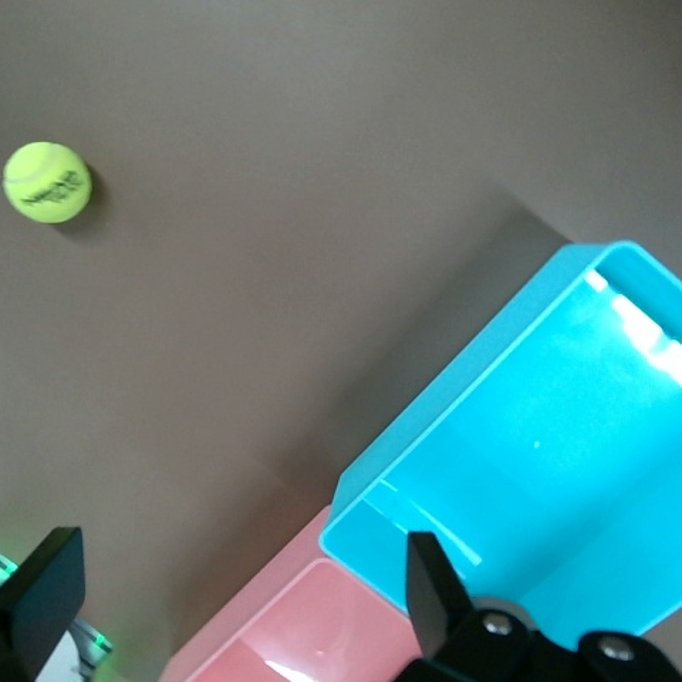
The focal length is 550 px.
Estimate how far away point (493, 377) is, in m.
0.490
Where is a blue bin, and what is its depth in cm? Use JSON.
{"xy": [564, 458], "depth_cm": 50.1}
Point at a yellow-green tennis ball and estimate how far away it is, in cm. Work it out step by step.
Location: (47, 185)
Edges: (47, 142), (47, 222)
Size in the image = 222 - 142 = 80 px
Actual size ≈ 6.3 cm
Distance = focal length * actual size / size in the image = 550 * 6.3 / 80 = 43.3 cm
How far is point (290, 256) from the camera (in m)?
0.481
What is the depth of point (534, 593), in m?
0.535
